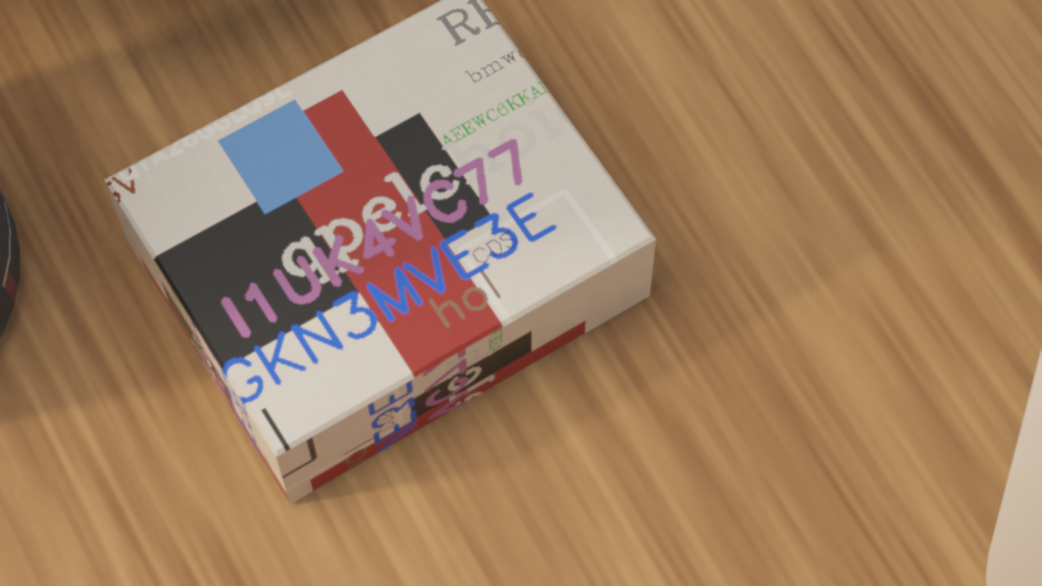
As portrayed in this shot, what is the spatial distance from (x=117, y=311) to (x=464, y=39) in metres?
0.090

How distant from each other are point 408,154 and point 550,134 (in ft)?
0.093

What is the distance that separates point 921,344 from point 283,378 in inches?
5.10

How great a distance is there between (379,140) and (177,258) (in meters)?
0.046

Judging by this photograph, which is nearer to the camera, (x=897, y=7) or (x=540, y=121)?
(x=540, y=121)

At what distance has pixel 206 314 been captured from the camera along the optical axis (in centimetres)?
42.5

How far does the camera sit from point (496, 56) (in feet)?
1.470

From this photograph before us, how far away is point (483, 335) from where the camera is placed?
423 mm

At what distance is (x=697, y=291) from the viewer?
1.499 feet

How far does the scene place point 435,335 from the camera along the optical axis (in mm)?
423

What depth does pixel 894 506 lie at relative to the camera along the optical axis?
43.8cm

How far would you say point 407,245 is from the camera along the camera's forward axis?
431 mm

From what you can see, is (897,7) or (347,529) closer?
(347,529)

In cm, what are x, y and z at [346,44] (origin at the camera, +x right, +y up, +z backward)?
(-3.8, 5.4, -48.2)

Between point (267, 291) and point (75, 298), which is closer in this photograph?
point (267, 291)

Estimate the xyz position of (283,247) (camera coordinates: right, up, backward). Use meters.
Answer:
(-0.046, 0.009, -0.431)

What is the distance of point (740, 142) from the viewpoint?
47.1cm

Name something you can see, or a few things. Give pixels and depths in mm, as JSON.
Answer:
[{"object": "box", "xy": [382, 240], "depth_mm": 431}]
